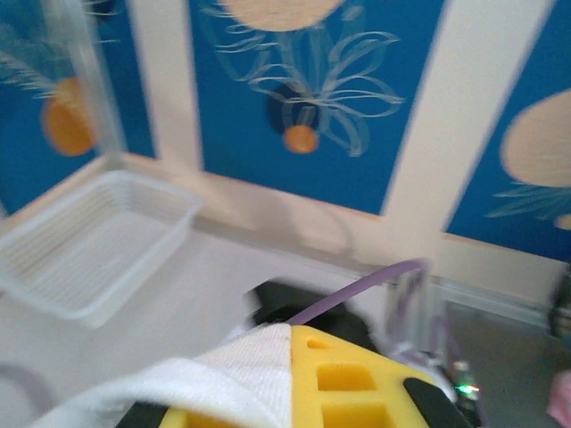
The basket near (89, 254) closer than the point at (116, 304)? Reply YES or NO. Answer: NO
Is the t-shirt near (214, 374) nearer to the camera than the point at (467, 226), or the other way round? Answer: the t-shirt near (214, 374)
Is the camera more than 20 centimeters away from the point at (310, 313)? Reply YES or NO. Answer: YES
